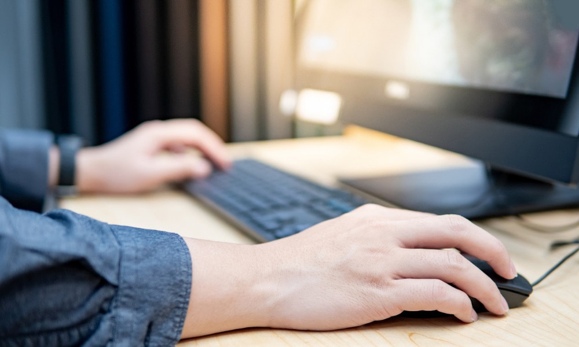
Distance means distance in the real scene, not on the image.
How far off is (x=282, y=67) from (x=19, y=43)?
0.61 meters

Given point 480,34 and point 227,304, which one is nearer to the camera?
point 227,304

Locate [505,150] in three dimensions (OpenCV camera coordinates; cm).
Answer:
(24, -3, 57)

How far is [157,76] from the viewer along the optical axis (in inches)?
49.9

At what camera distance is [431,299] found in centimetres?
39

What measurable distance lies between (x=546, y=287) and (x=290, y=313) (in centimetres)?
24

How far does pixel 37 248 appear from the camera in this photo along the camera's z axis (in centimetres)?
34

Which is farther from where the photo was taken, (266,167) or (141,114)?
(141,114)

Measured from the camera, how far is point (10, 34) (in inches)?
46.3

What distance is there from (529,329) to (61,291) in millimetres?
342

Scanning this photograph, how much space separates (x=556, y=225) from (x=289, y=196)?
32cm

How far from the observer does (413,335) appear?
1.28 feet

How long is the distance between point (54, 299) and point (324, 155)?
0.72 m

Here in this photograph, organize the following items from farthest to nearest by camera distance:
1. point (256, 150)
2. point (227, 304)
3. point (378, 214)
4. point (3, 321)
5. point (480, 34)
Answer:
point (256, 150) → point (480, 34) → point (378, 214) → point (227, 304) → point (3, 321)

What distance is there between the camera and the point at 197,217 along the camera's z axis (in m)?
0.66

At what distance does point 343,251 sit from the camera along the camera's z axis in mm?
422

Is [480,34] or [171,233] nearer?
[171,233]

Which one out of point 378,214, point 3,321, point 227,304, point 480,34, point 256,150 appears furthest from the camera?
point 256,150

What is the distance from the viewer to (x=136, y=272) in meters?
0.37

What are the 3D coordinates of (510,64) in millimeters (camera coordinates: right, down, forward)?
(236, -116, 556)

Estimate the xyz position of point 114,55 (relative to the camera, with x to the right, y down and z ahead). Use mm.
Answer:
(-411, -278, 1223)

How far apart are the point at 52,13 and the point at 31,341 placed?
3.49 ft

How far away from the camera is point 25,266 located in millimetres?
337
